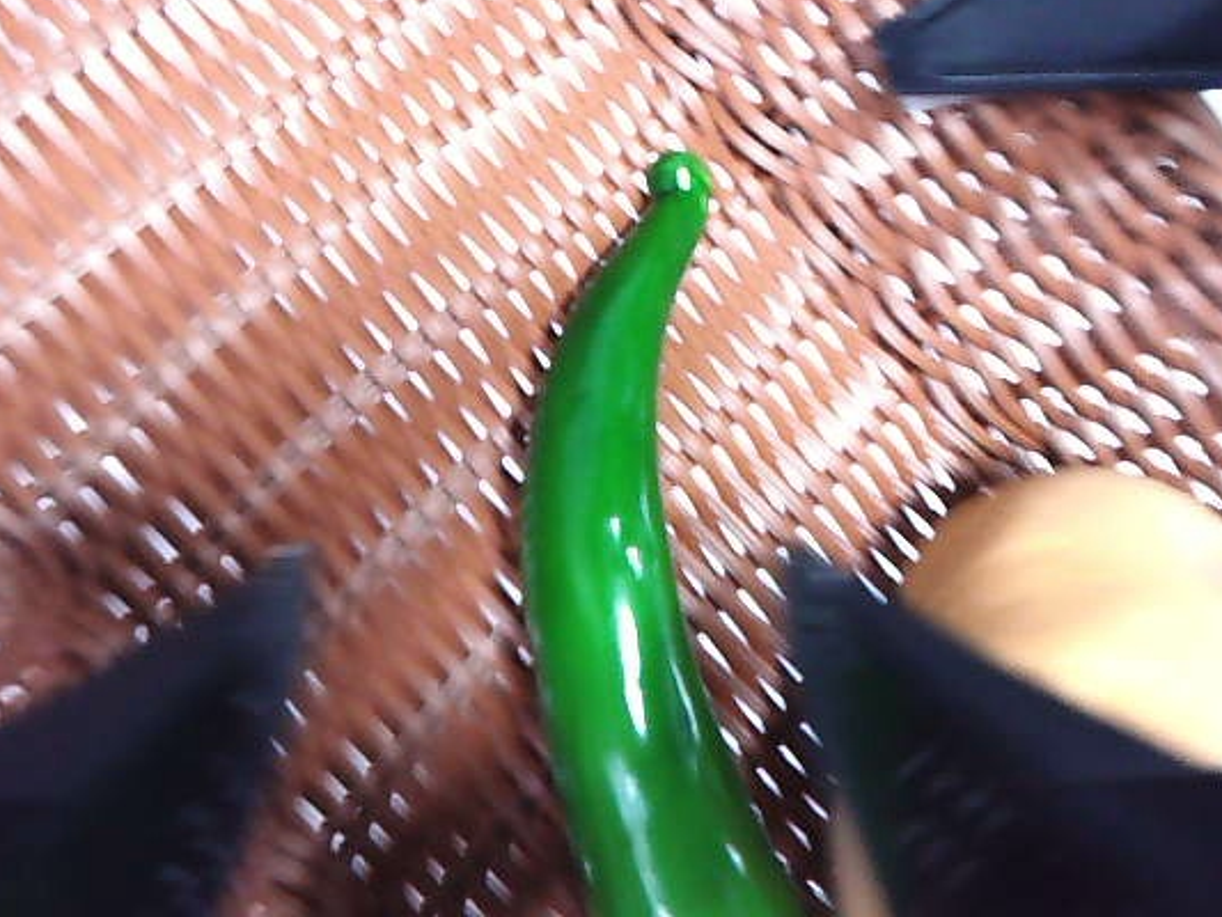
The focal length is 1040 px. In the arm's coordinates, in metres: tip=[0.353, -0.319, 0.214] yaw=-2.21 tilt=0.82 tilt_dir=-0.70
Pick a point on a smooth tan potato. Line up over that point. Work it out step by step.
Smooth tan potato: pixel (1092, 583)
Going straight down, the gripper lands at: (546, 578)
Offset right in the picture ~ 0.063 m
Offset up in the picture ~ -0.004 m
Picture right, in the arm's axes = (cos(yaw), sin(yaw)) = (cos(-2.21), sin(-2.21)) = (-0.597, -0.803)
Picture up, in the arm's axes = (-sin(yaw), cos(yaw)) = (0.803, -0.597)
Move = offset right * picture right + offset up * picture up = 0.063 * (-0.597, -0.803) + (-0.004) * (0.803, -0.597) = (-0.041, -0.048) m
Goal = tip + move = (0.353, -0.319) + (-0.041, -0.048) = (0.312, -0.367) m
Distance to move = sqrt((-0.041)**2 + (-0.048)**2) = 0.063 m
Already lined up (within 0.02 m)? 0.063 >= 0.02, so no
